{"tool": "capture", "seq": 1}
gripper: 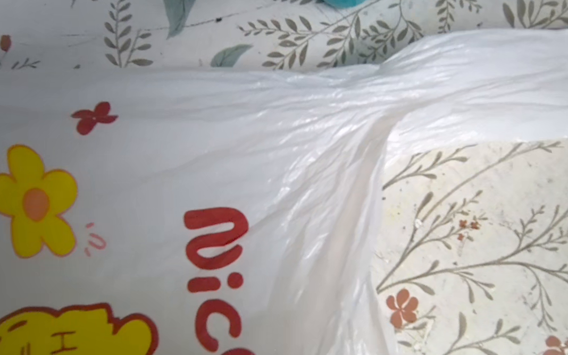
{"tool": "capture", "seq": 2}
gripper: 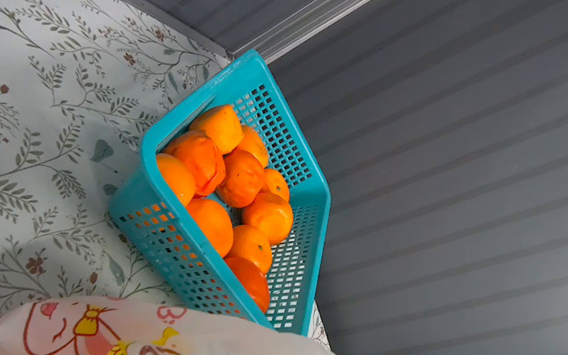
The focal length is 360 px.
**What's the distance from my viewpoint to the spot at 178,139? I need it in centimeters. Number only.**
40.7

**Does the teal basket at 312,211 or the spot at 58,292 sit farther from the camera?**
teal basket at 312,211

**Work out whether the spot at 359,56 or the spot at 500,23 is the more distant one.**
spot at 359,56

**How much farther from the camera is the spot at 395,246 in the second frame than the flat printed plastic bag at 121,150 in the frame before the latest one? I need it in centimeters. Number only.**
47.6

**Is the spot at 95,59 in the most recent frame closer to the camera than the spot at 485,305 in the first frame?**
No.

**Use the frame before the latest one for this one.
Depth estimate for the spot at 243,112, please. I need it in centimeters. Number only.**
17.2

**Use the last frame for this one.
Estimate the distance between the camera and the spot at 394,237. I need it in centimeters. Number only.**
64.8

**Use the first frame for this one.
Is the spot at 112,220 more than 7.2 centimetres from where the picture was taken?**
Yes.

